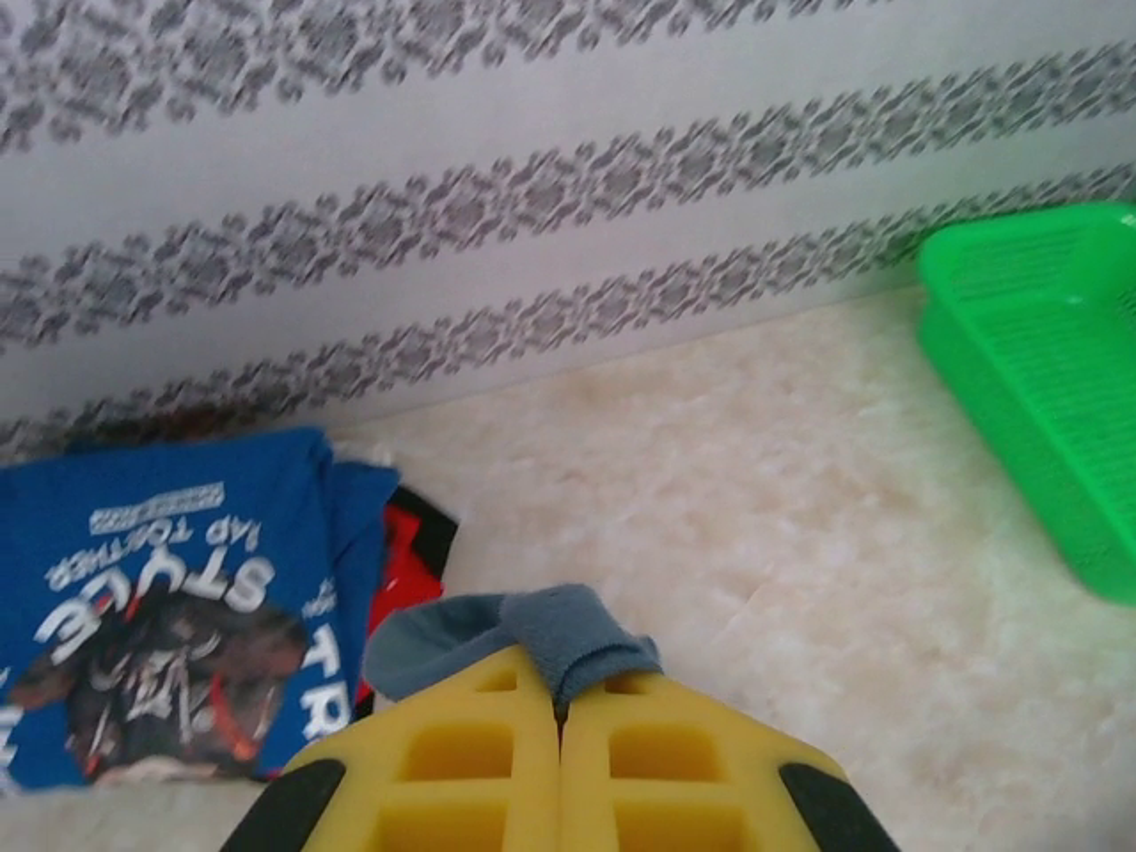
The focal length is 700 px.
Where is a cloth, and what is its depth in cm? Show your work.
Position in the image: (187, 586)
Edges: (187, 447), (207, 775)
Apparent size = √((207 - 187)² + (775 - 447)²) = 329 px
Actual size ≈ 19.9 cm
Distance from the camera = focal length × actual size / apparent size = 700 × 19.9 / 329 = 42.3 cm
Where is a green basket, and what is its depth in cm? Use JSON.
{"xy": [1026, 329], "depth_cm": 69.1}
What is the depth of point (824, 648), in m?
0.52
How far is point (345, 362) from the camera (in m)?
0.58
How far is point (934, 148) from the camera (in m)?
0.59
